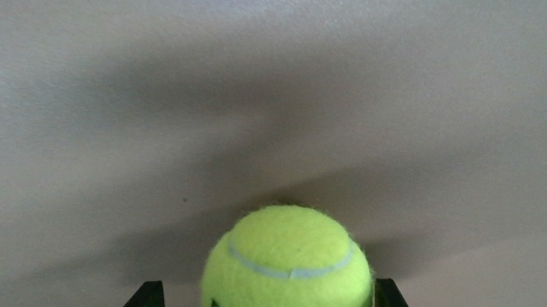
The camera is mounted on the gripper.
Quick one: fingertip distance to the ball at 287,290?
about 5.2 centimetres
